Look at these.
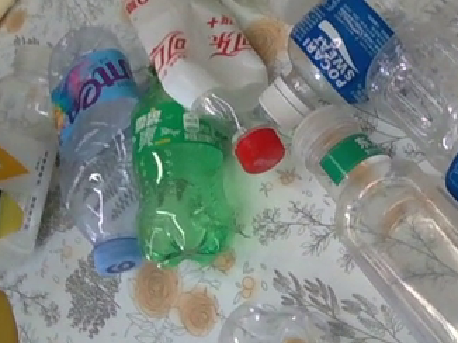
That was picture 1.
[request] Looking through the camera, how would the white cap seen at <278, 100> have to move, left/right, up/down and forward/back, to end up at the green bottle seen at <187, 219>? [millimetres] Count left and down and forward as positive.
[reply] (56, 73, -5)
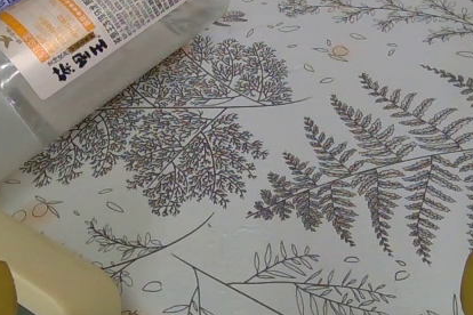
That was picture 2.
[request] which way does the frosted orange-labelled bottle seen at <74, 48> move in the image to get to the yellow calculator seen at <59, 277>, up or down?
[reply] down
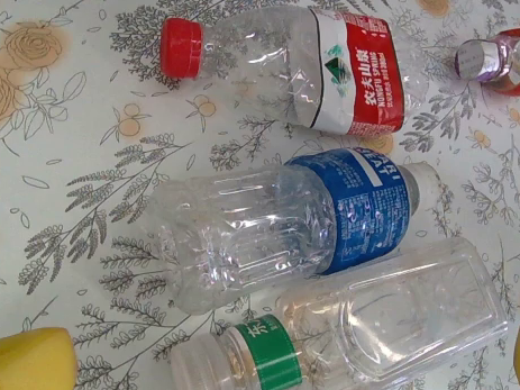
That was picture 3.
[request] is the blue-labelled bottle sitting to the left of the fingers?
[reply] yes
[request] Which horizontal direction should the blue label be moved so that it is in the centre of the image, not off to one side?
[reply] left
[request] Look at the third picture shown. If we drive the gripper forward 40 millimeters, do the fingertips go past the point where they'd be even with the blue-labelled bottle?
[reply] no
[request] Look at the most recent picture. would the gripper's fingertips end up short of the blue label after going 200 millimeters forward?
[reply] no
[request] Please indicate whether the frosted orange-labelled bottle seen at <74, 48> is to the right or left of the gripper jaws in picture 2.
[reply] left
